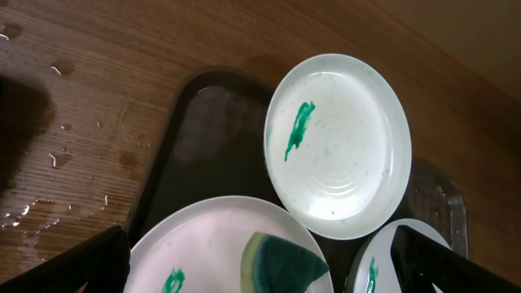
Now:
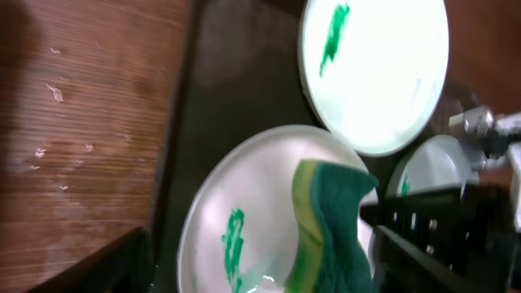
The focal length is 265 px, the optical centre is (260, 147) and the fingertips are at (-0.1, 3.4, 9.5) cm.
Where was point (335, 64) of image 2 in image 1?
[300, 151]
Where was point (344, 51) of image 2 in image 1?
[309, 141]
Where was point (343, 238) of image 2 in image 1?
out of view
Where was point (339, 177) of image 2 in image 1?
[284, 254]
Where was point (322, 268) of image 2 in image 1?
out of view
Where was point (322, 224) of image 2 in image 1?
out of view
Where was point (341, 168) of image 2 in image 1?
[287, 246]
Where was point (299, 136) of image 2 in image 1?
[255, 209]
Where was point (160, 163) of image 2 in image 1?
[127, 224]
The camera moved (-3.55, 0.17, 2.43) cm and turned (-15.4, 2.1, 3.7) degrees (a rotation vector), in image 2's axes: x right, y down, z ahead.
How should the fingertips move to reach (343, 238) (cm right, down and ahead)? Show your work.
In image 1: out of view, so can't triangulate
Depth by eye: about 20.3 cm
Right of the camera = (x - centre x) * depth / focal length = (343 - 260) * 20.3 / 265 = 6.4 cm
Down from the camera = (y - centre y) * depth / focal length = (238 - 147) * 20.3 / 265 = 7.0 cm
From the fingertips = (right, down, depth) - fingertips = (6.4, 7.0, 20.3) - (-0.1, 3.4, 9.5) = (6.5, 3.6, 10.8) cm
Would the fingertips close on that exact spot? no
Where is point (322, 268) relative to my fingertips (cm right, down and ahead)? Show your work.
In image 1: out of view, so can't triangulate
Depth by eye: about 19.9 cm
Right of the camera = (x - centre x) * depth / focal length = (322 - 260) * 19.9 / 265 = 4.7 cm
Down from the camera = (y - centre y) * depth / focal length = (268 - 147) * 19.9 / 265 = 9.1 cm
From the fingertips = (right, down, depth) - fingertips = (4.7, 9.1, 19.9) - (-0.1, 3.4, 9.5) = (4.8, 5.7, 10.4) cm
Would the fingertips close on that exact spot? no
